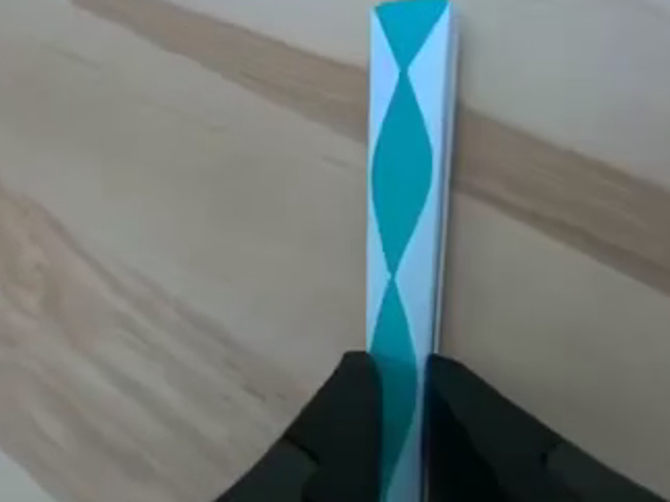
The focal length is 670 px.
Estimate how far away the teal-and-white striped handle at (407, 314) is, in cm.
10.4
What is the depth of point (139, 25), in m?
0.140
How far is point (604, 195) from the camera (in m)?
0.104
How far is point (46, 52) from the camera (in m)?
0.146
